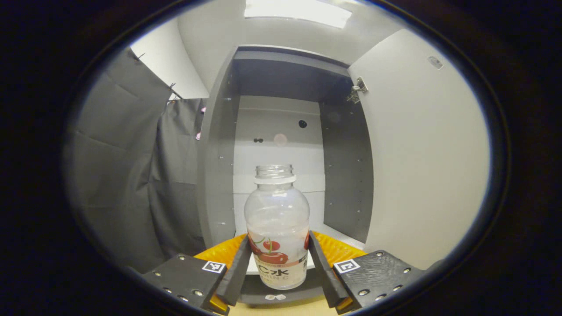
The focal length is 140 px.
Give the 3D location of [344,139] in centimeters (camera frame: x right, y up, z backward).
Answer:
(19.0, 6.6, -37.8)

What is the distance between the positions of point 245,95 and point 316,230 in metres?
0.62

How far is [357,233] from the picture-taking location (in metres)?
0.28

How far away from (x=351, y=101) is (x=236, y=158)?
0.41 meters

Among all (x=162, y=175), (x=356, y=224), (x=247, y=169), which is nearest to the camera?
(x=356, y=224)

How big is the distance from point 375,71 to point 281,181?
1.115ft

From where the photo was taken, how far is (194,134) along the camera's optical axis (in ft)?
2.56

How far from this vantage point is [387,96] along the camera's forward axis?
0.19 m

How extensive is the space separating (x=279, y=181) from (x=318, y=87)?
43.9 centimetres

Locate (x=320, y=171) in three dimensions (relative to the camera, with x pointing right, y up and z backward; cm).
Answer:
(14.8, -5.1, -49.9)

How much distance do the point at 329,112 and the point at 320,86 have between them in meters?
0.11

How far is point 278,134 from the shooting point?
0.49 meters

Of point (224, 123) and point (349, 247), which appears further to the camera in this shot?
point (224, 123)

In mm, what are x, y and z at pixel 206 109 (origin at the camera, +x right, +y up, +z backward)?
(-118, 90, -189)

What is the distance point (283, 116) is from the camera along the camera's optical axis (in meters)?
0.50

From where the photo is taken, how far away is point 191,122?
802 mm

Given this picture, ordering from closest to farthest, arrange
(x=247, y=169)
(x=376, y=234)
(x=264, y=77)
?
(x=376, y=234)
(x=264, y=77)
(x=247, y=169)

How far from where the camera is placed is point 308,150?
501 mm

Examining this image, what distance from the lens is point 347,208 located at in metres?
0.35

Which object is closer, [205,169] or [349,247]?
[349,247]

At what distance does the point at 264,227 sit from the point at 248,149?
0.39 m

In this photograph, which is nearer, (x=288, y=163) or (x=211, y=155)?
(x=211, y=155)

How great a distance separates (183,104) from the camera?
80.8 cm
